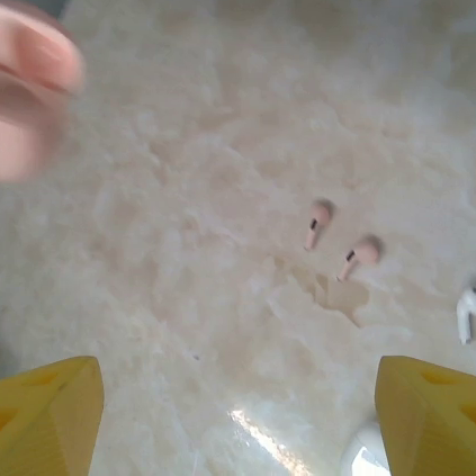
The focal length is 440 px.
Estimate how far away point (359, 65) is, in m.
0.334
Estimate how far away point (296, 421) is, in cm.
29.5
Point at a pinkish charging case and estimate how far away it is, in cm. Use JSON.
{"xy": [2, 71], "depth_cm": 12.5}
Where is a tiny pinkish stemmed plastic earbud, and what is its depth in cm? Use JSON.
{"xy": [320, 208], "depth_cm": 32.0}
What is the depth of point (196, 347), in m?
0.351
